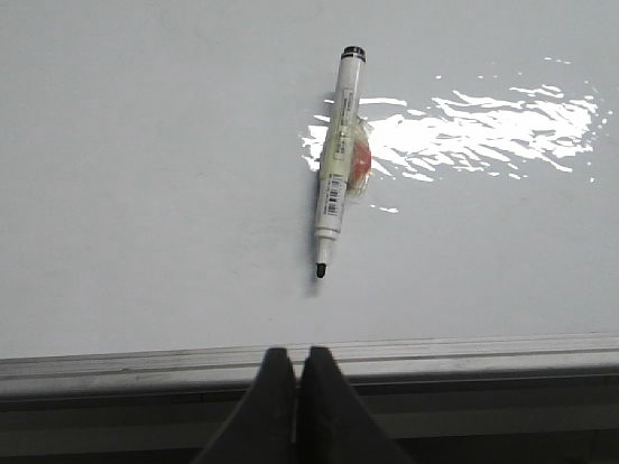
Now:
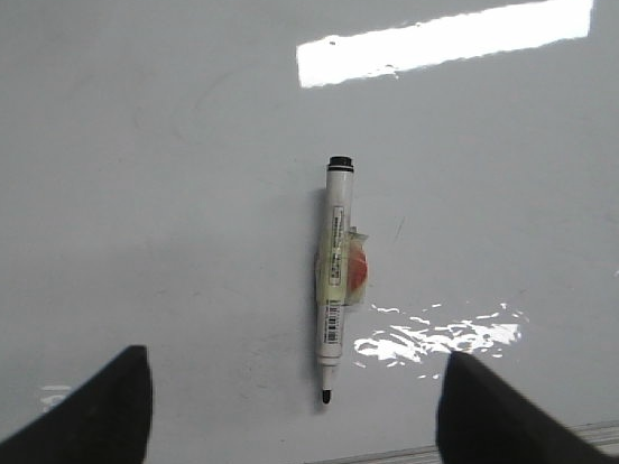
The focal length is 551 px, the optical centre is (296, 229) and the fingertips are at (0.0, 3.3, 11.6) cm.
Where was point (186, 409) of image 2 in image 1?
[174, 280]
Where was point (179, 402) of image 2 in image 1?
[168, 273]
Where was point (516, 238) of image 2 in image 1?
[519, 150]
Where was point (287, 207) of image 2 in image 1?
[296, 105]
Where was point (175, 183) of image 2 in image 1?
[189, 75]
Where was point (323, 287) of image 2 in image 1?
[327, 163]
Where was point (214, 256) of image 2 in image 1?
[220, 141]
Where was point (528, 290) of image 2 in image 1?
[530, 199]
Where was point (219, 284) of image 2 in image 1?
[222, 167]
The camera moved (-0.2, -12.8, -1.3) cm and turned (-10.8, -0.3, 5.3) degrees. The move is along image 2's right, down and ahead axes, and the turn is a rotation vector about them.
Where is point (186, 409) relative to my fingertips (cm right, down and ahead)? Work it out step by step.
Match in image 1: (174, 280)
Lens distortion: small
Without the rotation = (174, 280) rotated by (10.8, 0.3, -5.3) degrees = (178, 187)
Parallax in y = 187 - 409 = -222 px
Pixels from centre = 187 - 229 = -42 px
Depth = (focal length * move down - pixels from centre * move ahead) / parallax = (551 * (-12.8) - (-42) * (-1.3)) / (-222) = (-7052.8 - 54.6) / (-222) = -7107.4 / (-222) = 32.0 cm
Right of the camera = (x - centre x) * depth / focal length = (186 - 296) * 32.0 / 551 = -6.4 cm
Down from the camera = (y - centre y) * depth / focal length = (409 - 229) * 32.0 / 551 = 10.5 cm
Offset = (right, down, depth) - fingertips = (-6.4, 10.5, 32.0) - (0.0, 3.3, 11.6) = (-6.4, 7.2, 20.4) cm
Is that point where the fingertips would close? no
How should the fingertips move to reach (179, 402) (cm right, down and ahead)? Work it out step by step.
Match in image 1: (168, 273)
Lens distortion: small
Without the rotation = (168, 273) rotated by (10.8, 0.3, -5.3) degrees = (171, 181)
Parallax in y = 181 - 402 = -221 px
Pixels from centre = 181 - 229 = -48 px
Depth = (focal length * move down - pixels from centre * move ahead) / parallax = (551 * (-12.8) - (-48) * (-1.3)) / (-221) = (-7052.8 - 62.4) / (-221) = -7115.2 / (-221) = 32.2 cm
Right of the camera = (x - centre x) * depth / focal length = (179 - 296) * 32.2 / 551 = -6.8 cm
Down from the camera = (y - centre y) * depth / focal length = (402 - 229) * 32.2 / 551 = 10.1 cm
Offset = (right, down, depth) - fingertips = (-6.8, 10.1, 32.2) - (0.0, 3.3, 11.6) = (-6.8, 6.8, 20.6) cm
Is that point where the fingertips would close? no
